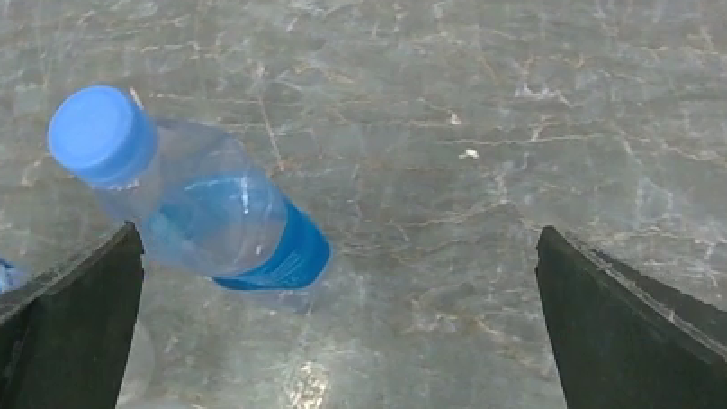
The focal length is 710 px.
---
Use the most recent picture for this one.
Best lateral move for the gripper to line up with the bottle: left.
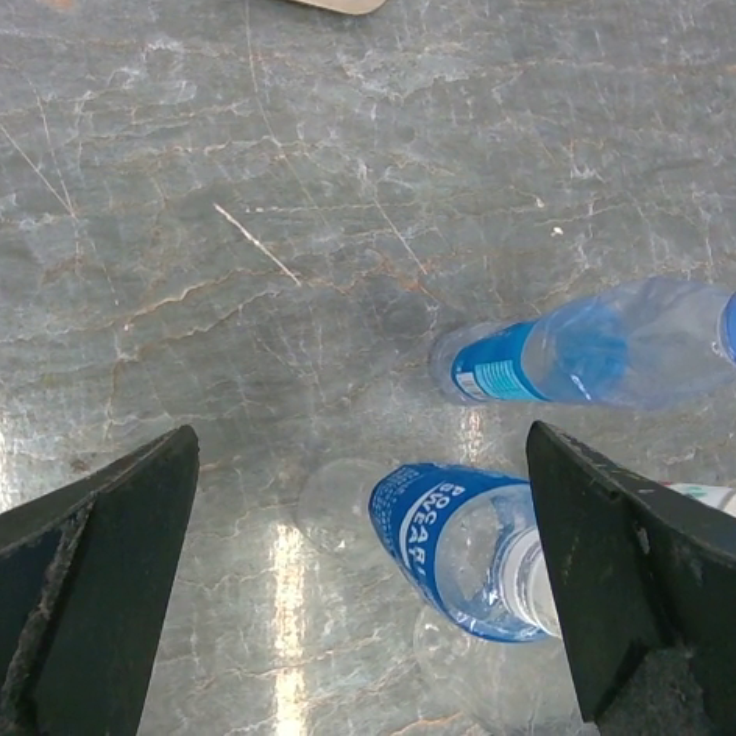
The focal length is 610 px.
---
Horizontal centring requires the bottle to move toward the left.
